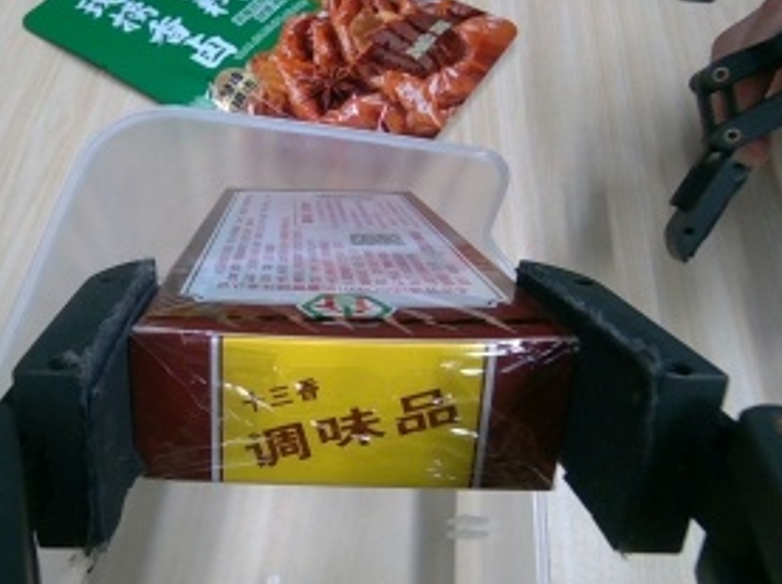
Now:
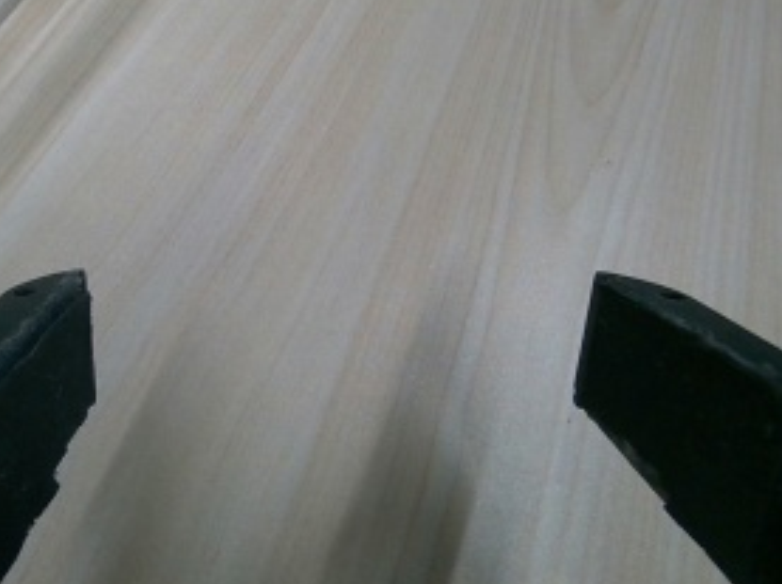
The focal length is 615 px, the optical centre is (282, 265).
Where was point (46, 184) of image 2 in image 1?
out of view
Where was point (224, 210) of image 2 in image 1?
out of view
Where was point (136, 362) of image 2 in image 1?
out of view
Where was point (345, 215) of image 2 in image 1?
out of view
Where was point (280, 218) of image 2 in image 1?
out of view
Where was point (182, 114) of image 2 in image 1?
out of view
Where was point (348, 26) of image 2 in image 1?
out of view
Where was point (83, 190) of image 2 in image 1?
out of view
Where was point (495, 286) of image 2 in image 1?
out of view
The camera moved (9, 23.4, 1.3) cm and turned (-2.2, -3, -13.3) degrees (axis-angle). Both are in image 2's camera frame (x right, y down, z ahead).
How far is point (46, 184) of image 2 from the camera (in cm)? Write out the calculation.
In image 1: out of view, so can't triangulate
Depth by eye ≈ 14.3 cm
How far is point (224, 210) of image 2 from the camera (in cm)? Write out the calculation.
In image 1: out of view, so can't triangulate
Depth by eye ≈ 14.5 cm
